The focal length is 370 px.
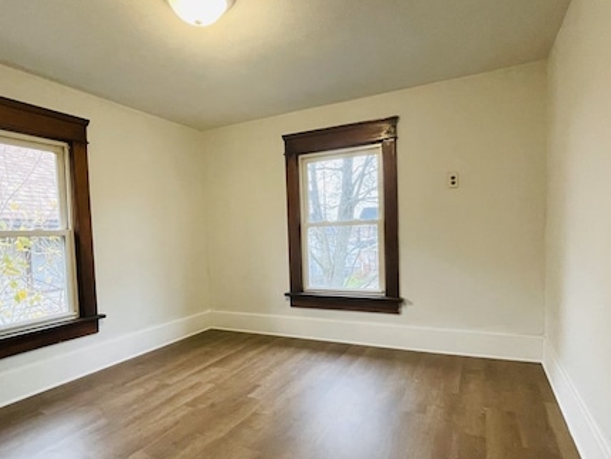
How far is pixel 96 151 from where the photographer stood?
3.18 meters

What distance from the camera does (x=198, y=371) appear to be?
2.96 meters

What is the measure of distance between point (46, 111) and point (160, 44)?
1.14m

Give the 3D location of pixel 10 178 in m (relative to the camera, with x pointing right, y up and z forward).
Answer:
(-2.14, 0.36, 2.60)

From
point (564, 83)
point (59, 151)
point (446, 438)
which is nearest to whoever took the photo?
point (446, 438)

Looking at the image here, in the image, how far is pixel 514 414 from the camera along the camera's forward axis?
7.27 feet

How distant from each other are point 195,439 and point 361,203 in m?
2.55

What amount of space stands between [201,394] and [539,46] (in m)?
3.41

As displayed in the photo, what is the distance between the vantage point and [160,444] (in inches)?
74.1

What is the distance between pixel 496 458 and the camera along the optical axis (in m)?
1.77

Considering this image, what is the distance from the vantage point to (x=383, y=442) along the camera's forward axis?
1.90 meters

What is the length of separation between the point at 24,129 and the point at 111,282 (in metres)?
1.38

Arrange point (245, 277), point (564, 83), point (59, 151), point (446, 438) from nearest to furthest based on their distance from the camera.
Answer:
point (446, 438) < point (564, 83) < point (59, 151) < point (245, 277)

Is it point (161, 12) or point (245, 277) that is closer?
point (161, 12)

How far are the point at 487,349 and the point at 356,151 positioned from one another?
7.02ft

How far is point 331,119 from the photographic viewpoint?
379cm

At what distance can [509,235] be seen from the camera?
3.15 m

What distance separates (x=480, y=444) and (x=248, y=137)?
3485mm

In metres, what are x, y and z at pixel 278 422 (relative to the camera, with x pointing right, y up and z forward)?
(-0.16, -1.15, 2.11)

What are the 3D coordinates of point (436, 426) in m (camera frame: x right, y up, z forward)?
(0.73, -1.12, 2.06)

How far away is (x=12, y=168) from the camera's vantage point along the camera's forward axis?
2.62 metres

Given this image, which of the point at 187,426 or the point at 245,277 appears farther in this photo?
the point at 245,277

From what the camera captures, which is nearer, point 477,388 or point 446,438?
point 446,438
